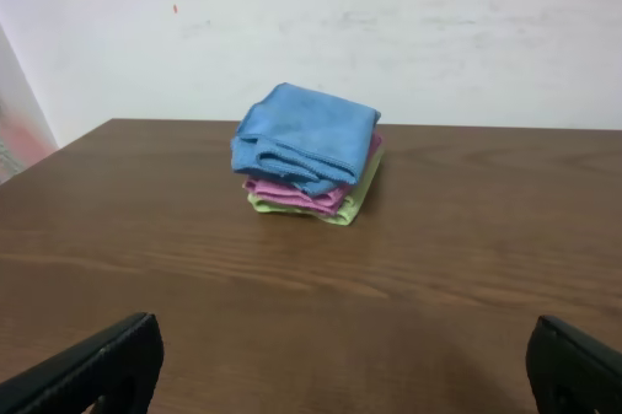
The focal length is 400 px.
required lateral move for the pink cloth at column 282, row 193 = Left
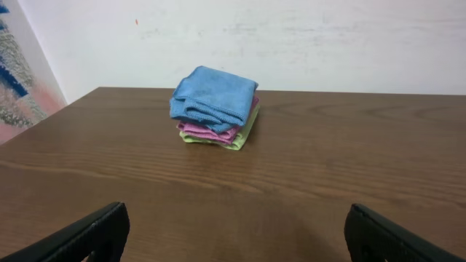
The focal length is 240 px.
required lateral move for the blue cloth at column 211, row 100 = Left
